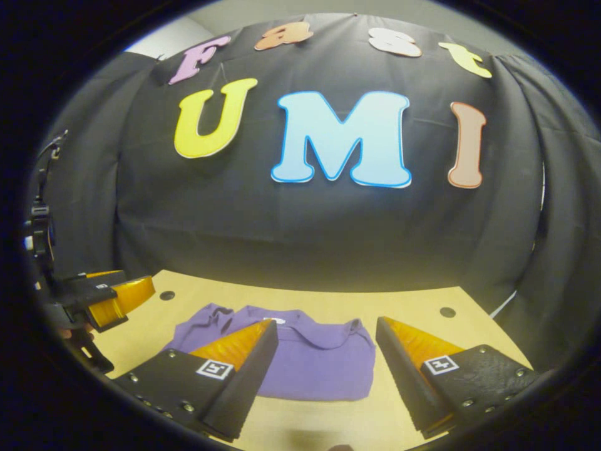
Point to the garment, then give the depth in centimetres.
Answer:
312,360, 30.7 centimetres
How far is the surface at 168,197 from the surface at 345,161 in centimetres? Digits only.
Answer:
57.3
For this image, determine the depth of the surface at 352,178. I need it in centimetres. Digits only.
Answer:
46.3
